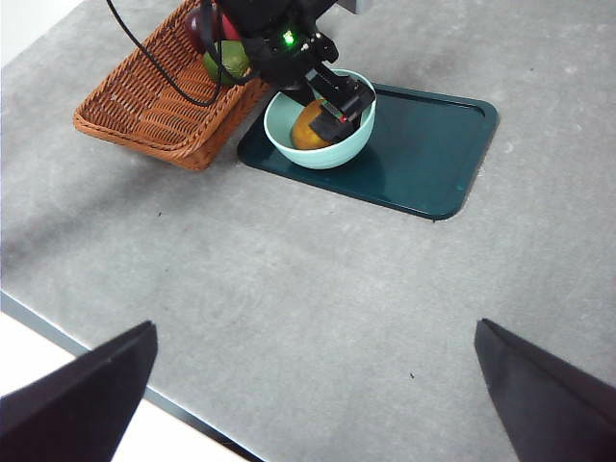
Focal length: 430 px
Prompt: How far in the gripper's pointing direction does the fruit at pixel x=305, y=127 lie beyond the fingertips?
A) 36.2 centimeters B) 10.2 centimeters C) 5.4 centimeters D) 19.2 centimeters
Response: A

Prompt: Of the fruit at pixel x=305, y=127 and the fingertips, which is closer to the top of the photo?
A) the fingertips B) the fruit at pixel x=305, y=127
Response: B

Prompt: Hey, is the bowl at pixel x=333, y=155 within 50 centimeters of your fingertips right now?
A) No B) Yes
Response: B

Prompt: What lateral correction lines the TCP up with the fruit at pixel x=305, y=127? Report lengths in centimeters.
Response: 1.1 centimeters to the left.

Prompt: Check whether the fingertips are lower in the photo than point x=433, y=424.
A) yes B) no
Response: B

